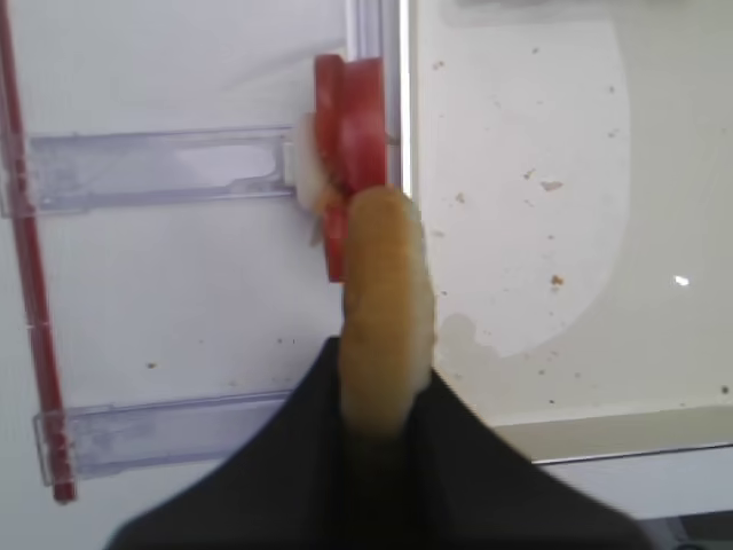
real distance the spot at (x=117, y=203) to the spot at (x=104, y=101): 5 cm
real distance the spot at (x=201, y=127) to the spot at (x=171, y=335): 11 cm
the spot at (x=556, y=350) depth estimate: 30 cm
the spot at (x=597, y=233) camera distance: 29 cm
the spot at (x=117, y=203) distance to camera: 27 cm
